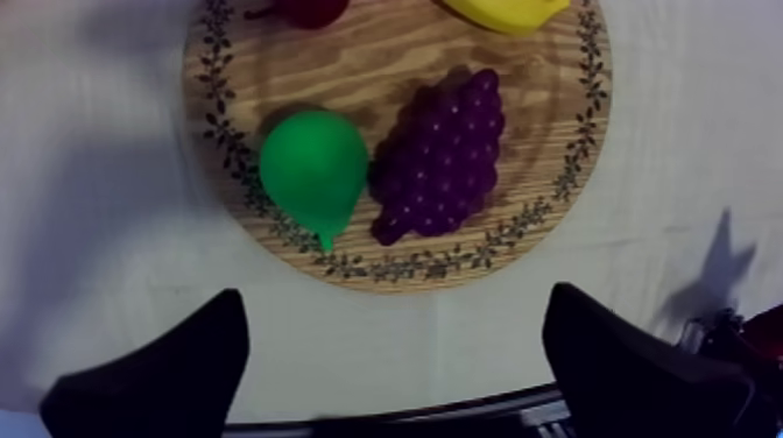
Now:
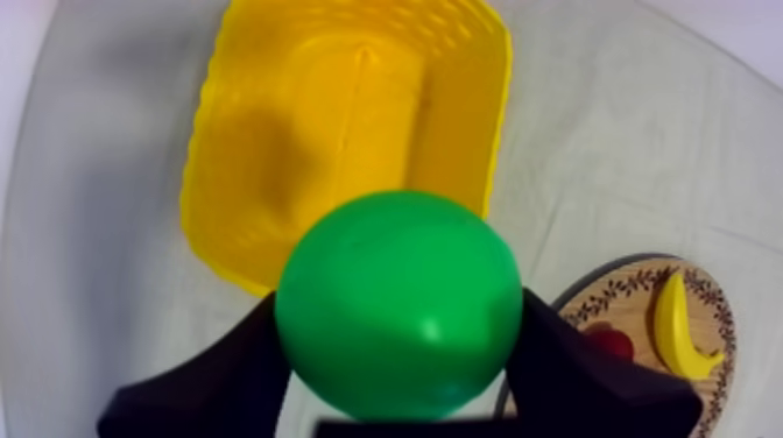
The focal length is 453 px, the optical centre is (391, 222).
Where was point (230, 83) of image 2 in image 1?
out of view
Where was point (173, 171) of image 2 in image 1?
out of view
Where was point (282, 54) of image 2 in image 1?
out of view
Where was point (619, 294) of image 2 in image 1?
out of view
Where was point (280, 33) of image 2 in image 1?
out of view
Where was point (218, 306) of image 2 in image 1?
out of view
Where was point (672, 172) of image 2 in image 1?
out of view
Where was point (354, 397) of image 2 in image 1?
on the gripper
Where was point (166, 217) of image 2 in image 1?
out of view
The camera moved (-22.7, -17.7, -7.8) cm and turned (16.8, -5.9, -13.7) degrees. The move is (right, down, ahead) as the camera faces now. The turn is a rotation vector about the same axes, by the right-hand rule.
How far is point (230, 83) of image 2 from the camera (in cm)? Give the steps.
Match in image 1: out of view, so can't triangulate
Depth by eye ≈ 28.2 cm
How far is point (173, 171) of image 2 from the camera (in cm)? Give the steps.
Match in image 1: out of view, so can't triangulate
Depth by eye ≈ 36.4 cm
